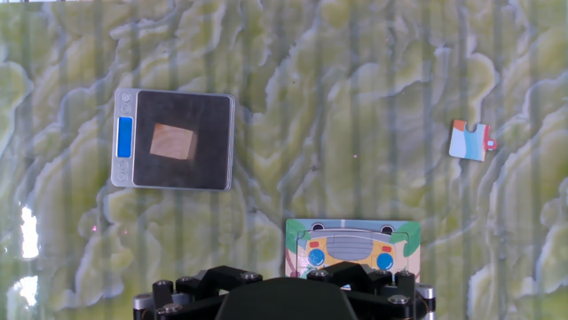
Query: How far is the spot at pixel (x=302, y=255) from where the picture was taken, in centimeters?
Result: 43.7 cm.
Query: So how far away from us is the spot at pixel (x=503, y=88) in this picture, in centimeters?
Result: 44.1 cm.
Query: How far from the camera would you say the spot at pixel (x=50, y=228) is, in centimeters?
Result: 43.4 cm.
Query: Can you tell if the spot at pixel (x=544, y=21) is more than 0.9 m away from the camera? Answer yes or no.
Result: No.
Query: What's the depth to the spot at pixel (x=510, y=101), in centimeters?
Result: 44.1 cm.
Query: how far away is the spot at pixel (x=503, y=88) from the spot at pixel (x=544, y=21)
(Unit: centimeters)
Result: 8.7 cm.
